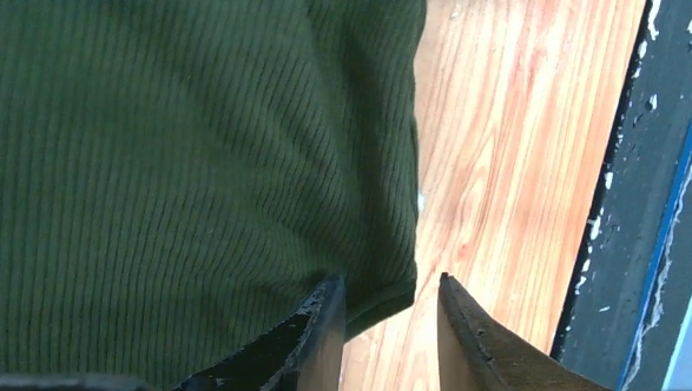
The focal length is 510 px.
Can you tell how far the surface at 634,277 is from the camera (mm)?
The surface at 634,277 sits about 255 mm away.
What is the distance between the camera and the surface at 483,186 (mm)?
The surface at 483,186 sits about 184 mm away.
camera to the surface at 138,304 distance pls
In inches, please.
I'd say 5.1 in.
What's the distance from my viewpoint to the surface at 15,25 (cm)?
10.6 cm, roughly.
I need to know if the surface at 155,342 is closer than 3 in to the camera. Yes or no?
no
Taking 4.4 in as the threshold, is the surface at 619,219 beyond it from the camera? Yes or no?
yes
